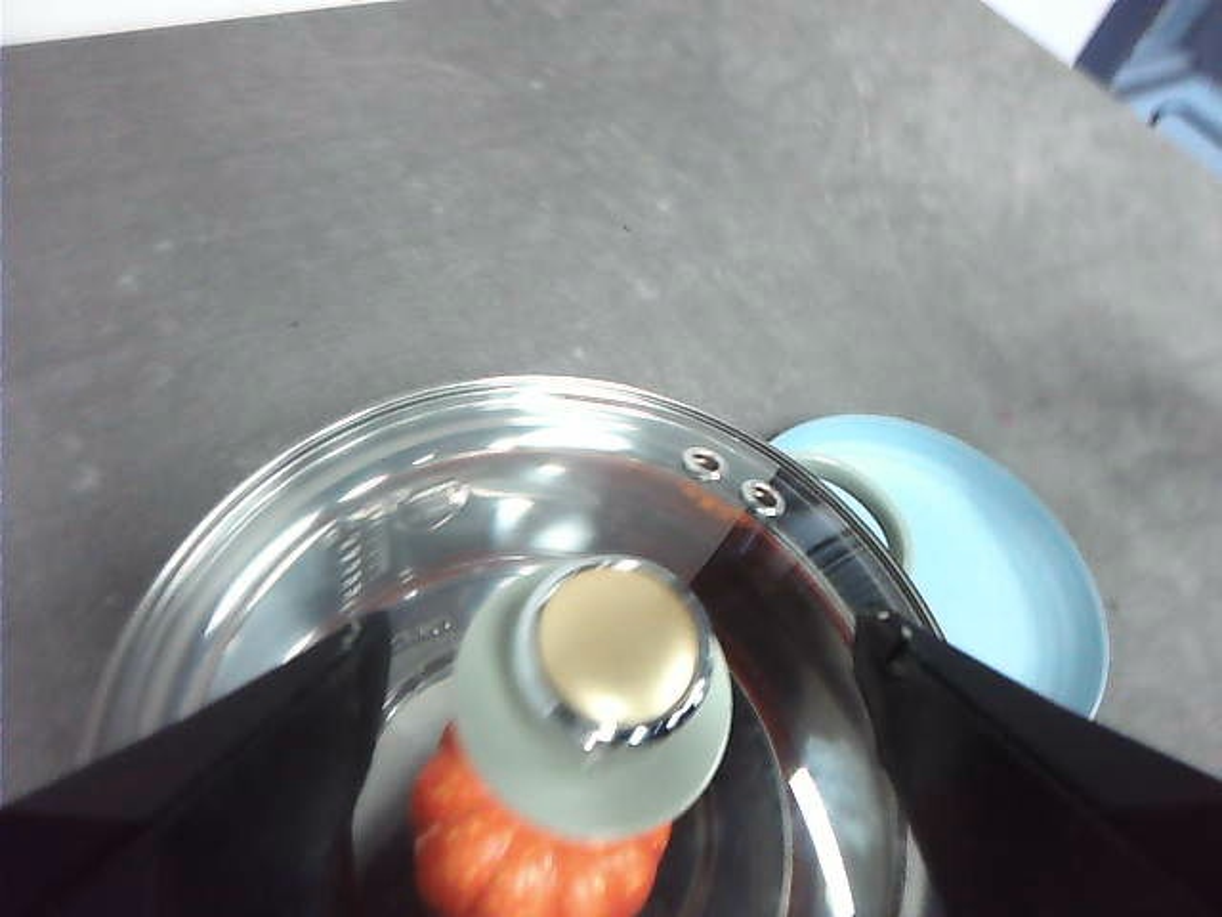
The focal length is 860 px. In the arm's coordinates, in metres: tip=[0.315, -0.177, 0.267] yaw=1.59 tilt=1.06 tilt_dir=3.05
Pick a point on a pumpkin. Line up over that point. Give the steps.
Pumpkin: pixel (485, 864)
Where the gripper would land: (553, 813)
Error right in the picture ≈ -0.011 m
Error up in the picture ≈ 0.005 m (measured in the arm's xy plane; from this camera angle, the point appears below the landing spot)
Picture right, in the arm's axes = (cos(yaw), sin(yaw)) = (cos(1.59), sin(1.59)) = (-0.019, 1.000)
Picture up, in the arm's axes = (-sin(yaw), cos(yaw)) = (-1.000, -0.019)
Move = error right · picture right + error up · picture up = -0.011 · (-0.019, 1.000) + 0.005 · (-1.000, -0.019) = (-0.005, -0.011) m
New position = tip + move = (0.315, -0.177) + (-0.005, -0.011) = (0.310, -0.188) m
Distance to move = √((-0.005)² + (-0.011)²) = 0.012 m
Lined up before the move (within 0.02 m)? 0.012 < 0.02, so yes
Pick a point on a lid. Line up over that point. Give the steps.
Lid: pixel (447, 505)
Where the gripper would land: (553, 813)
Error right in the picture ≈ -0.037 m
Error up in the picture ≈ 0.120 m
Picture right, in the arm's axes = (cos(yaw), sin(yaw)) = (cos(1.59), sin(1.59)) = (-0.019, 1.000)
Picture up, in the arm's axes = (-sin(yaw), cos(yaw)) = (-1.000, -0.019)
Move = error right · picture right + error up · picture up = -0.037 · (-0.019, 1.000) + 0.120 · (-1.000, -0.019) = (-0.119, -0.039) m
New position = tip + move = (0.315, -0.177) + (-0.119, -0.039) = (0.196, -0.216) m
Distance to move = √((-0.119)² + (-0.039)²) = 0.125 m
Lined up before the move (within 0.02 m)? 0.125 ≥ 0.02, so no
